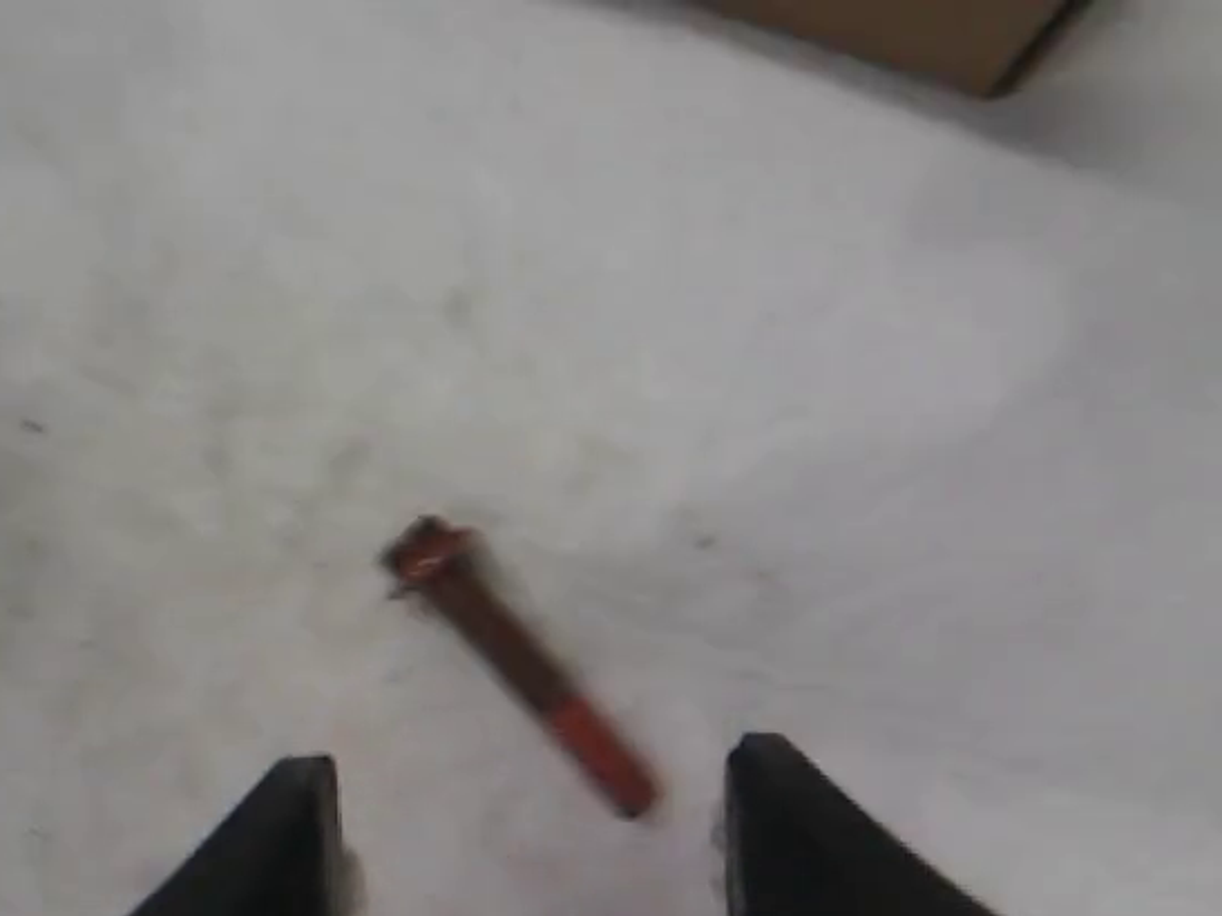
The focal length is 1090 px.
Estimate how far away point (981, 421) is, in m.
0.207
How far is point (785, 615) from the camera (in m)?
0.207
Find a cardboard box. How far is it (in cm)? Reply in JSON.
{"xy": [977, 45], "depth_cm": 19.6}
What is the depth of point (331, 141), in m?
0.214
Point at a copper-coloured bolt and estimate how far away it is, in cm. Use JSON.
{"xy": [430, 559], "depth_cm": 20.6}
